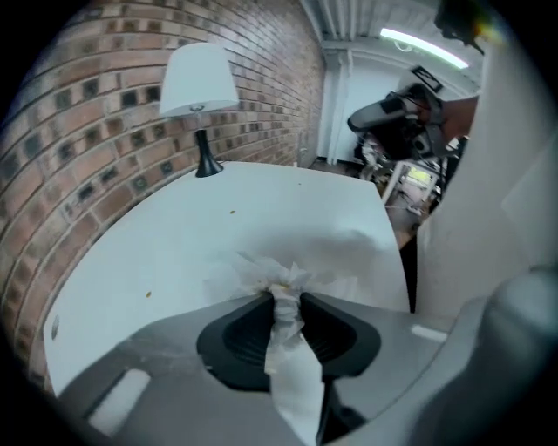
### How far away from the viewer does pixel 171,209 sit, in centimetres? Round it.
24 centimetres

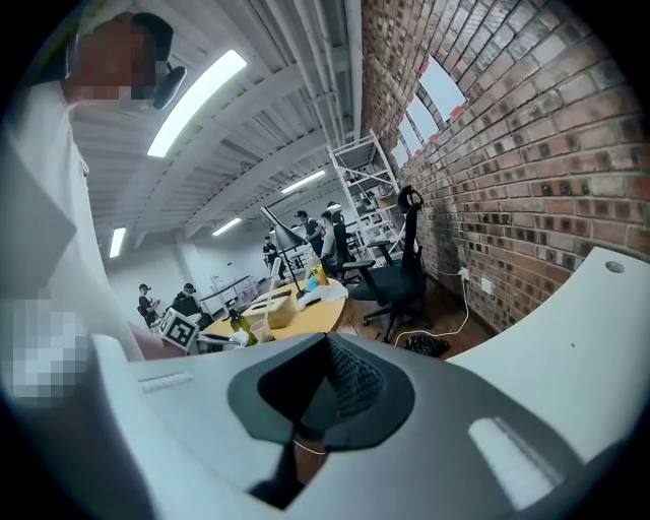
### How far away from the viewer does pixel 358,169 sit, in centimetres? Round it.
248 centimetres

